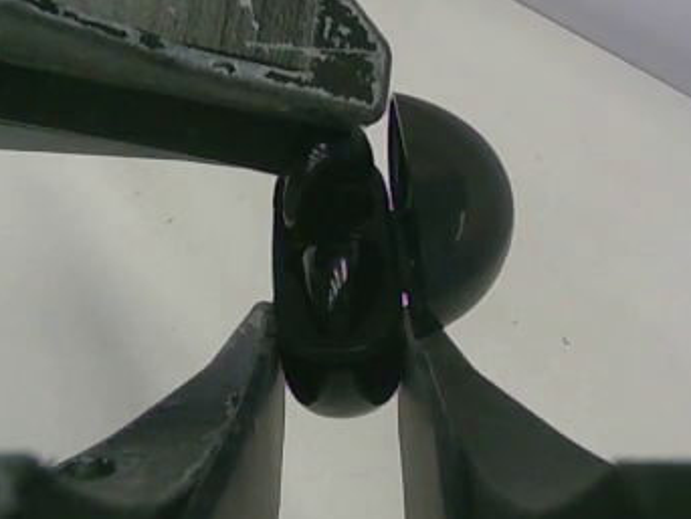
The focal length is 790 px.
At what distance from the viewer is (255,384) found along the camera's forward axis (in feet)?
0.343

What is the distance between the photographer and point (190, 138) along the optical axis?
0.425 ft

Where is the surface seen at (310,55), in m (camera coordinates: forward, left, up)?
(0.108, 0.005, 0.028)

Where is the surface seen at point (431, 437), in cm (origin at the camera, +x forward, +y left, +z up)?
(9.5, -1.0, -2.1)

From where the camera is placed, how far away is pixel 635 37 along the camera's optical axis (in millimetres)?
684

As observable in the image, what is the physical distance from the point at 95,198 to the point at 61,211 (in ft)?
0.073

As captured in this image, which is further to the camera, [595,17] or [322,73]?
[595,17]

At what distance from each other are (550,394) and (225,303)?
0.174 metres

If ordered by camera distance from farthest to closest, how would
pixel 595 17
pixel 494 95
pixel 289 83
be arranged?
pixel 595 17
pixel 494 95
pixel 289 83

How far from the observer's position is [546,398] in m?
0.386

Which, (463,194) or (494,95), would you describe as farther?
(494,95)

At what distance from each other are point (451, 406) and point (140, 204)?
410 millimetres

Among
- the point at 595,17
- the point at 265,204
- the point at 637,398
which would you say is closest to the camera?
the point at 637,398

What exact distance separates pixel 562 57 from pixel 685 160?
162 mm

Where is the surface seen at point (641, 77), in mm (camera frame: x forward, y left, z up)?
(649, -248, 153)

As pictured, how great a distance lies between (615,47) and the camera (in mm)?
706

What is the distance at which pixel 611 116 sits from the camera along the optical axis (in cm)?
59.8

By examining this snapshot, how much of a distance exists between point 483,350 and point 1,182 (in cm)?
31.2

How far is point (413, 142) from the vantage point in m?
0.123

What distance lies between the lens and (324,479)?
0.345 metres

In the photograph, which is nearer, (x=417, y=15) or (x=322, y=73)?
(x=322, y=73)

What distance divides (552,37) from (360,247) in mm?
642

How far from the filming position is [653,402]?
0.388 metres
